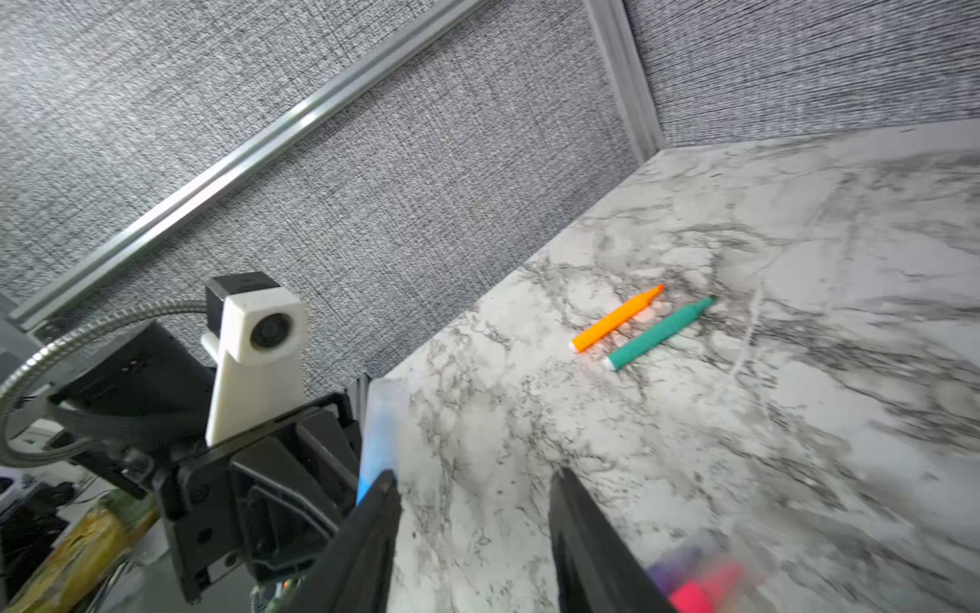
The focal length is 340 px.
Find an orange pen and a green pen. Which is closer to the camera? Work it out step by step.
Orange pen: pixel (638, 303), depth ≈ 38.1 cm
Green pen: pixel (682, 317), depth ≈ 33.2 cm
Comparison: 33.2 < 38.1
Closer to the camera: green pen
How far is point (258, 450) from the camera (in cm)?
17.0
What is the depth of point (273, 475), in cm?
15.9
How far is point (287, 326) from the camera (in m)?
0.180
